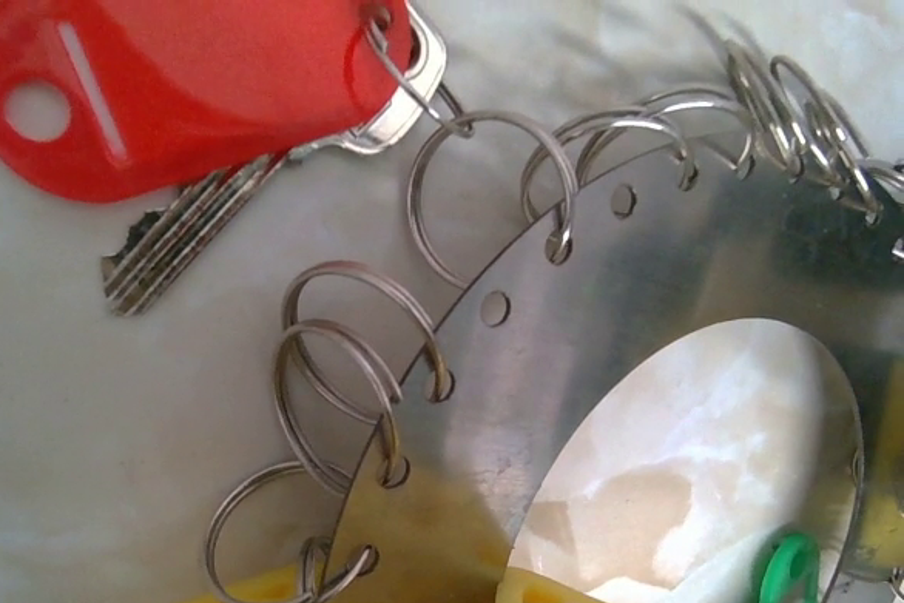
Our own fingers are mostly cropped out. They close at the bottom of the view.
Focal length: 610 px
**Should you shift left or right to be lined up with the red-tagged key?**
left

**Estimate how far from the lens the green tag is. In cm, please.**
13.7 centimeters

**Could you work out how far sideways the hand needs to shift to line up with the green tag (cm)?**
right by 8.7 centimeters

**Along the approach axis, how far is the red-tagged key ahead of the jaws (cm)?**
0.5 centimeters

